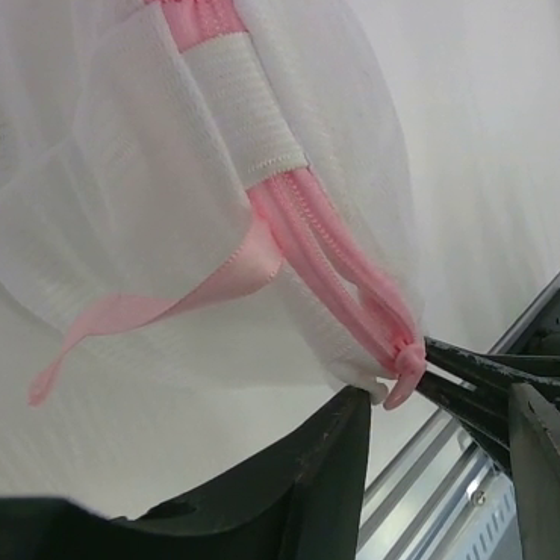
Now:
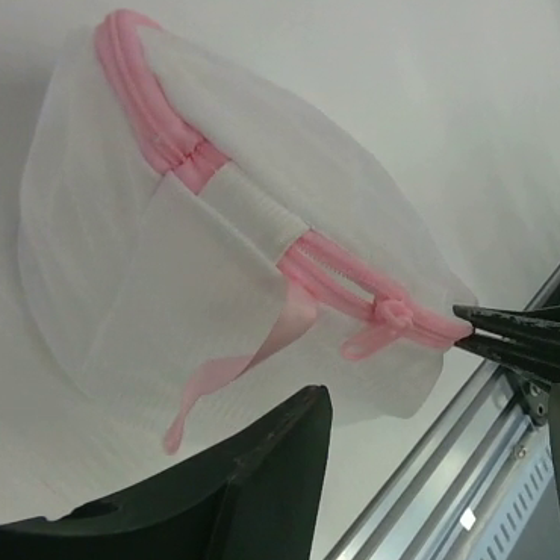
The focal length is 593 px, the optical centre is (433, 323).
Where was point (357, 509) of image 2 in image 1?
hidden
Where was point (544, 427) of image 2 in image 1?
[504, 474]
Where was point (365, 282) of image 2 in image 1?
moved
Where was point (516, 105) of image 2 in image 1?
[509, 126]
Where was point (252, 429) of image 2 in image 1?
on the gripper
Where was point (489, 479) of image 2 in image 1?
[446, 526]
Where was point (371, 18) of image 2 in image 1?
[377, 0]
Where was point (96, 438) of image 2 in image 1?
out of view
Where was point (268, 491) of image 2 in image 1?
on the gripper
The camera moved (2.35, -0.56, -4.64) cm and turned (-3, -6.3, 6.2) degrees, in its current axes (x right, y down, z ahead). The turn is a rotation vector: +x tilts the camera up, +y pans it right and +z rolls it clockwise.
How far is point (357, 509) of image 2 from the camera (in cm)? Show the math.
In image 1: hidden, so can't triangulate
Estimated depth ≈ 34.6 cm
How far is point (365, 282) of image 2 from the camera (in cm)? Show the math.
In image 1: it moved, so can't triangulate
Estimated depth ≈ 15.4 cm
